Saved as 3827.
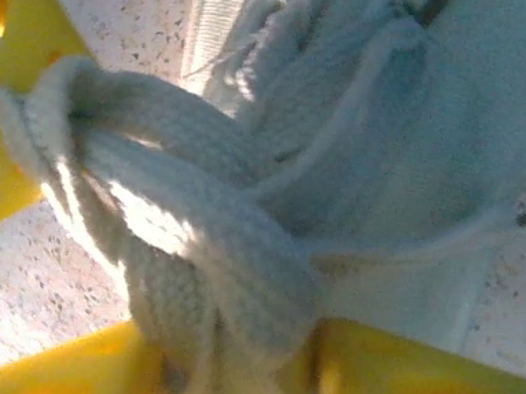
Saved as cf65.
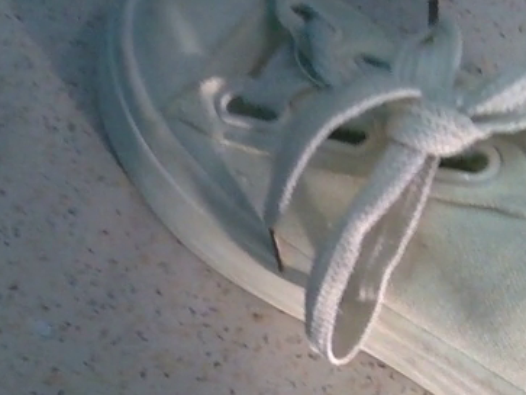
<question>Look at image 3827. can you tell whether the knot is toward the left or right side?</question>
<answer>Left</answer>
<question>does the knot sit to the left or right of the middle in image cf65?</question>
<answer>Right</answer>
